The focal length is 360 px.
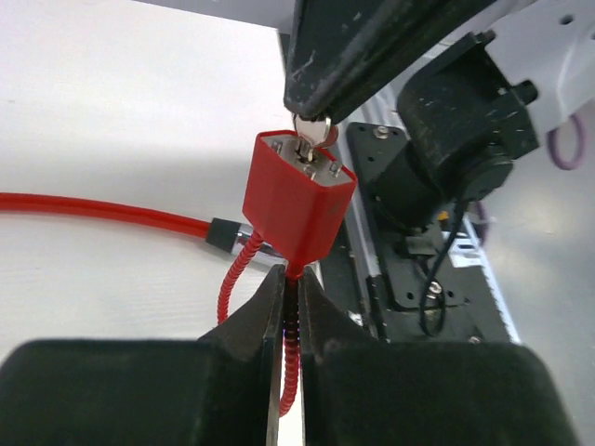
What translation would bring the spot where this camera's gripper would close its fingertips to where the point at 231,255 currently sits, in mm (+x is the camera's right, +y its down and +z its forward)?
(-47, 2, 125)

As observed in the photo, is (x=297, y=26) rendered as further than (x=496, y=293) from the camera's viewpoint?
No

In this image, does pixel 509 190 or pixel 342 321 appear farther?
pixel 509 190

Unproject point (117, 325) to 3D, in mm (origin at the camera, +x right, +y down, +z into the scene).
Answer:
(-116, 63, 228)

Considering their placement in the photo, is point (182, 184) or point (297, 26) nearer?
point (297, 26)

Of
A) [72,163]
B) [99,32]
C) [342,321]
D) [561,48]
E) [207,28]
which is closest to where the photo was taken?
[342,321]

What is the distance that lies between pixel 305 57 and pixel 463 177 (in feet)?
0.561

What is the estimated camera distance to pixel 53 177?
264mm

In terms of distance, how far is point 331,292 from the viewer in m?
0.305

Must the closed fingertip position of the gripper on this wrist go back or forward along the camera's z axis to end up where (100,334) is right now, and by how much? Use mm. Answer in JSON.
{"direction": "forward", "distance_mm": 74}

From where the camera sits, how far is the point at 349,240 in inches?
13.20

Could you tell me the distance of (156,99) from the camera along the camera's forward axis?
32.8cm

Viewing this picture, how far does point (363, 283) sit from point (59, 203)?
23.9cm

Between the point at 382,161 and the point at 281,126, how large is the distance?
4.17 inches

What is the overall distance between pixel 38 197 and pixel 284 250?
0.713 feet

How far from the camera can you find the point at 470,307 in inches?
12.20

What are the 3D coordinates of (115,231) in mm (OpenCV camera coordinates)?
(-132, 3, 257)

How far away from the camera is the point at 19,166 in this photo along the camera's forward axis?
0.854 feet

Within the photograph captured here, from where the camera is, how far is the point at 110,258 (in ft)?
0.810

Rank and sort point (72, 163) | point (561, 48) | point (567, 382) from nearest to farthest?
point (561, 48), point (72, 163), point (567, 382)

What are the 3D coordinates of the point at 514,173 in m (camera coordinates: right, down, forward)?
(0.260, -0.065, 0.434)

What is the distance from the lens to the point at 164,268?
255 mm

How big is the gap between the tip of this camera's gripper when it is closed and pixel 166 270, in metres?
0.139

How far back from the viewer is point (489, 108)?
209mm

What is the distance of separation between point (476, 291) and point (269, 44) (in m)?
0.345

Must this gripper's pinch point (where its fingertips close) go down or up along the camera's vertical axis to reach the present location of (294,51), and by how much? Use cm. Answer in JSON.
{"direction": "up", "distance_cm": 6.5}

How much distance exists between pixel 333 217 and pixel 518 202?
38.2cm
